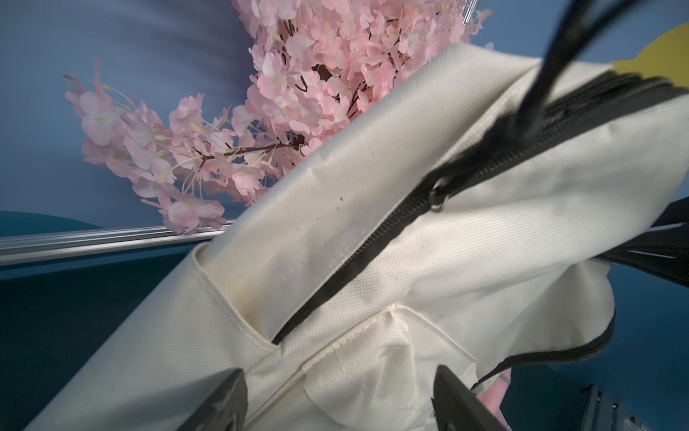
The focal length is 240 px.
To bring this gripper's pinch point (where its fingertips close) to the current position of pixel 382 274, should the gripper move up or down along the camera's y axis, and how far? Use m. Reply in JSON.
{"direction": "up", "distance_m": 0.033}

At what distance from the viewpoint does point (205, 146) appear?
0.22 metres

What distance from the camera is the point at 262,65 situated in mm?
230

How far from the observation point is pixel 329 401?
0.10m

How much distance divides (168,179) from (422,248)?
19.6 centimetres

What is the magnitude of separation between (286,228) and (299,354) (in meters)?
0.05

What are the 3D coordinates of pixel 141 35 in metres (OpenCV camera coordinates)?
(-0.271, -0.245, 0.327)

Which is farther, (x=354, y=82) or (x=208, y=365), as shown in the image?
(x=354, y=82)

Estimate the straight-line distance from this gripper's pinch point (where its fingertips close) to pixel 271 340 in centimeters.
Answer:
2.9

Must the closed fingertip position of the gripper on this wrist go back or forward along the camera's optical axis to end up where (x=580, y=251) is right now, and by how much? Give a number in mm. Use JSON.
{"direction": "forward", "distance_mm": 35}

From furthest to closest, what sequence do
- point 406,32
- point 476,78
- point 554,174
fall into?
1. point 406,32
2. point 554,174
3. point 476,78

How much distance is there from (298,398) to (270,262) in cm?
5.7

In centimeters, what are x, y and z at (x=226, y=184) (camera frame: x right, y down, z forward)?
(-11.8, -4.1, 24.8)

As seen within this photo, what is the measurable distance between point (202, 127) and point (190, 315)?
7.39 inches

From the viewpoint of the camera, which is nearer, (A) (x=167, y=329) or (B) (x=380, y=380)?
(A) (x=167, y=329)

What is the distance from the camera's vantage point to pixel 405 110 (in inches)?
2.99

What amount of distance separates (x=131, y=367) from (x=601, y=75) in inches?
7.20

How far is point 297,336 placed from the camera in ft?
0.30

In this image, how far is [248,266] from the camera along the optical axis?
8.7cm

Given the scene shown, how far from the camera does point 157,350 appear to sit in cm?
8.3

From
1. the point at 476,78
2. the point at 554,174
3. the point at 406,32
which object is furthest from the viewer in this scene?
the point at 406,32

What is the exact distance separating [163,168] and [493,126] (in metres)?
0.22

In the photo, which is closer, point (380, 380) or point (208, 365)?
point (208, 365)

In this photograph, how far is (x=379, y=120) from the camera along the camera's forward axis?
0.251ft

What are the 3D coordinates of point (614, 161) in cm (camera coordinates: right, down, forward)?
(11.3, -2.6, 9.9)

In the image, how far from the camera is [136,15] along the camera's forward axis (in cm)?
31.7

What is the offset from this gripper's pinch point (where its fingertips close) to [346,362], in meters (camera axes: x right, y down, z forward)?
(0.002, 0.003, 0.007)
